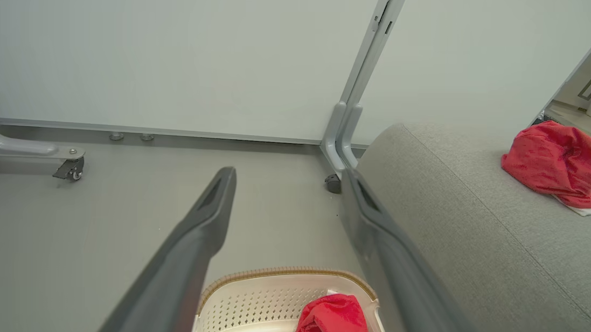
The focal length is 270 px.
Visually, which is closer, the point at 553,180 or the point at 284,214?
the point at 553,180

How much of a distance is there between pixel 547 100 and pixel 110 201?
167.3 cm

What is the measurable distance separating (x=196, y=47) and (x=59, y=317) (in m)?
0.614

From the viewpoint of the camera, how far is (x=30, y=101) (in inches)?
22.95

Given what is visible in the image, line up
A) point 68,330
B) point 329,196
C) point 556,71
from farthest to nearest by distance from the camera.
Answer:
point 556,71 > point 329,196 > point 68,330

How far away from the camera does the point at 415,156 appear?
53.6 cm

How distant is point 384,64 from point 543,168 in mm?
524

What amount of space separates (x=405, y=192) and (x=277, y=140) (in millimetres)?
471

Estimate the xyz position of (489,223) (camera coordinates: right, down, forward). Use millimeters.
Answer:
(289, 85, 401)

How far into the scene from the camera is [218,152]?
33.40 inches

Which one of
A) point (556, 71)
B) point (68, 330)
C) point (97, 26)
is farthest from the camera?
point (556, 71)

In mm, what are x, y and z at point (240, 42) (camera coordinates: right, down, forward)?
(-140, -316, 656)

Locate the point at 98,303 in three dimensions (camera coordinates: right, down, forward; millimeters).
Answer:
(-346, 244, 435)

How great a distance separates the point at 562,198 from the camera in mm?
419

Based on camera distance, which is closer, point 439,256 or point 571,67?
point 439,256

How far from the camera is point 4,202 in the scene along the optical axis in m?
0.511

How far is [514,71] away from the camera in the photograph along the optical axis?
3.281ft

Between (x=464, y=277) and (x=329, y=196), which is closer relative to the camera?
(x=464, y=277)

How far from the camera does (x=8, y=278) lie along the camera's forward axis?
1.361ft

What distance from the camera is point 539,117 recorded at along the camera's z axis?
1.206 meters

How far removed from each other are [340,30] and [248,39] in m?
0.252

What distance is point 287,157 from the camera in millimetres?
929

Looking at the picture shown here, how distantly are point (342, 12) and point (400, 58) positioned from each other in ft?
0.837
